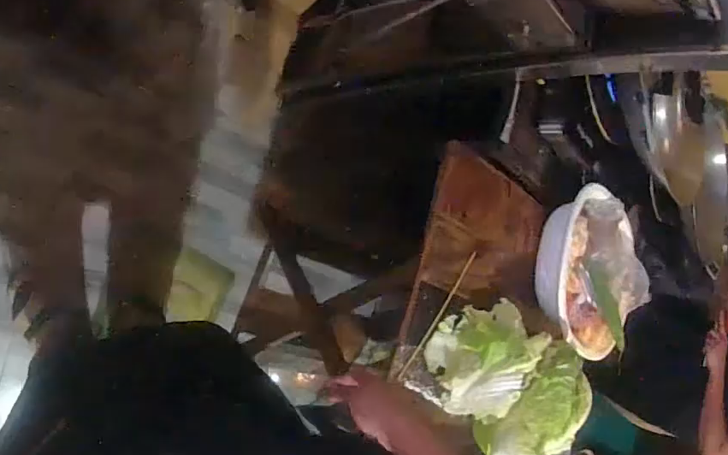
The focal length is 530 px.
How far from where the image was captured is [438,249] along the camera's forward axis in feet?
2.633

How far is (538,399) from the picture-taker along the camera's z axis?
0.763 m

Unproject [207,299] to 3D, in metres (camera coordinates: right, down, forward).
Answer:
(-0.386, 0.177, 1.250)

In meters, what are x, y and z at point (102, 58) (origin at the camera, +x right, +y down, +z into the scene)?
(-0.585, -0.424, 1.096)

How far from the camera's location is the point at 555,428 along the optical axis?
76.4cm

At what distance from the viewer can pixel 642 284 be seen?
101.5cm

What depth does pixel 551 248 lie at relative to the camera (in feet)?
3.067

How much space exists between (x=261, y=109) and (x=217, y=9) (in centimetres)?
29.4

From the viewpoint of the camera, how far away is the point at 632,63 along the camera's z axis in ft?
2.572

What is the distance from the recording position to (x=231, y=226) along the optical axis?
128.2cm

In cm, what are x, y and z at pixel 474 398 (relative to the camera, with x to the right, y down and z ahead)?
(18.2, 25.2, 77.9)

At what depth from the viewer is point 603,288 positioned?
915mm

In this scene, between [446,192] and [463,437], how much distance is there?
0.411m

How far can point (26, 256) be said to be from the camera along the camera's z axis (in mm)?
1002
